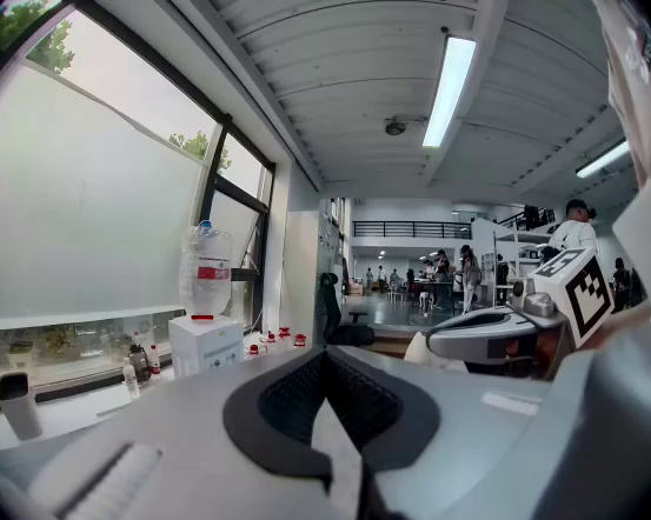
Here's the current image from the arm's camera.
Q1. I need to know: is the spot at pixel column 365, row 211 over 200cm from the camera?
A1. yes

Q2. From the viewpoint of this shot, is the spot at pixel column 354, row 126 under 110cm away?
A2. no

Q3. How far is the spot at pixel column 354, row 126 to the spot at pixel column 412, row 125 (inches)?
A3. roughly 26.7in

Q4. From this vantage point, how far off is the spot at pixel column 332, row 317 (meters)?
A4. roughly 1.950m

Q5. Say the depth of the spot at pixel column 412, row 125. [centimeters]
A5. roughly 164.7cm

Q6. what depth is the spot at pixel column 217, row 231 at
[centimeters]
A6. roughly 78.4cm

